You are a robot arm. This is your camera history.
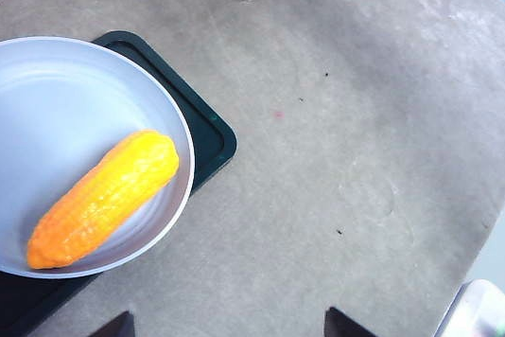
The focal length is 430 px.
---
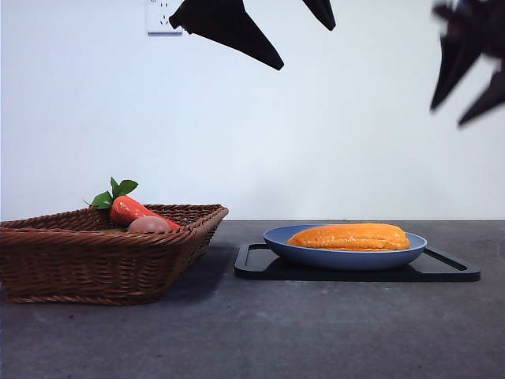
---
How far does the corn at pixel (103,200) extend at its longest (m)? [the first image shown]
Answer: 0.134 m
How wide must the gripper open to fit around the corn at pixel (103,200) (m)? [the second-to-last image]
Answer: 0.042 m
